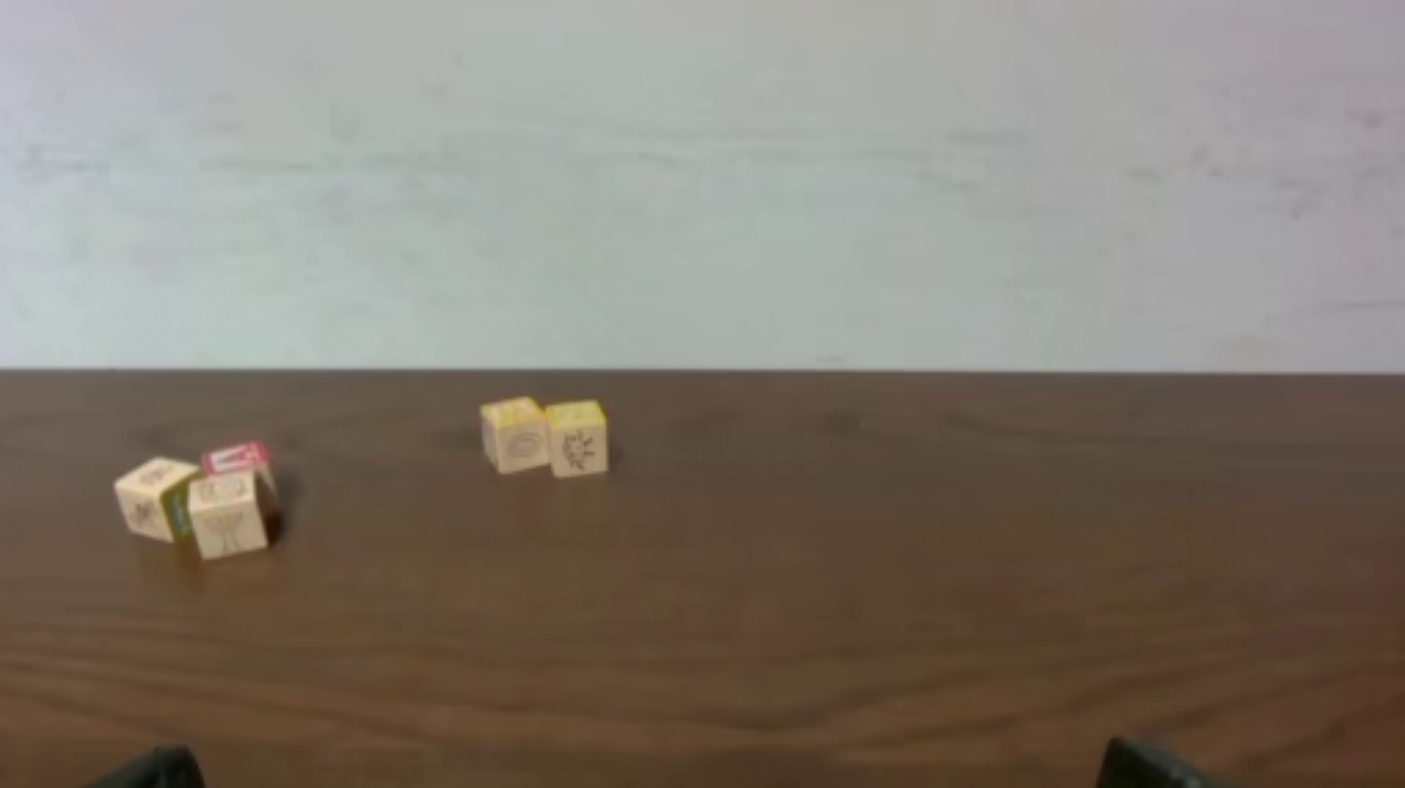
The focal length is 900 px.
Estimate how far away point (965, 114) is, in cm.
52.2
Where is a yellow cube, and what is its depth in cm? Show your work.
Location: (574, 417)
Edges: (575, 403), (581, 475)
Size in pixels = sqrt((581 - 575)**2 + (475 - 403)**2) = 72 px
Actual size ~ 4.0 cm
Distance from the camera = focal length * actual size / size in pixels = 900 * 4.0 / 72 = 50.0 cm
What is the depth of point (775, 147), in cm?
53.6
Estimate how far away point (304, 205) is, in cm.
57.0
